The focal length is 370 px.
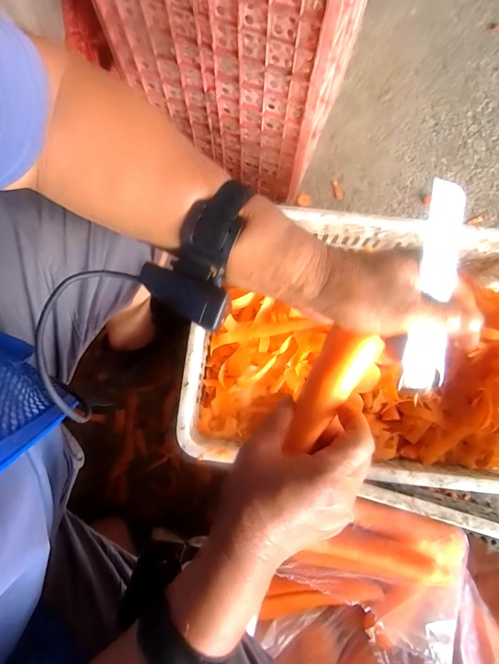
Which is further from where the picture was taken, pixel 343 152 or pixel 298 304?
pixel 343 152

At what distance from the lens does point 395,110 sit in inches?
34.81

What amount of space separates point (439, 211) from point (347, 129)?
755 millimetres

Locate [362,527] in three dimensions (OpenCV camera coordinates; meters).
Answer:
(0.135, 0.234, 0.442)

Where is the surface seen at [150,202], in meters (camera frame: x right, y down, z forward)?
(-0.068, -0.089, 0.254)

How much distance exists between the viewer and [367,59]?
91.4 centimetres

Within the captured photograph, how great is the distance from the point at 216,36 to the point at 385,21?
691mm

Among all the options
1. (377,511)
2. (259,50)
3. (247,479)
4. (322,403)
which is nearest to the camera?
(247,479)

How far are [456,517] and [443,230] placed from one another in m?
0.35

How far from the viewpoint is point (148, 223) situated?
266 millimetres

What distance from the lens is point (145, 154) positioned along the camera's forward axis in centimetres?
24.0

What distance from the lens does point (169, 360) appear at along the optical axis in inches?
29.31

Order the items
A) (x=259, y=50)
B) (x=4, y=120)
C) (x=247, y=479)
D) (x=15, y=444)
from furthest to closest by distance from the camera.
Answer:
(x=259, y=50), (x=247, y=479), (x=15, y=444), (x=4, y=120)

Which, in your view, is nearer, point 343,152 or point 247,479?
point 247,479

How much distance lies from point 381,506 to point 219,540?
262 millimetres

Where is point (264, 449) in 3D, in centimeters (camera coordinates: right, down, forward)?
(1.1, 8.7, 27.6)

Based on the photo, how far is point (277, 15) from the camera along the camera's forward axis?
0.44m

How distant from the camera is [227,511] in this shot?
0.860 feet

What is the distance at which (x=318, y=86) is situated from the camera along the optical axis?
510 millimetres

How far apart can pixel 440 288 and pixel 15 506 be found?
12.36 inches

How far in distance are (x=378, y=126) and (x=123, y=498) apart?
3.240 ft

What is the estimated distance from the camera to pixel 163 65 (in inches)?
22.65

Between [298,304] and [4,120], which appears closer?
[4,120]
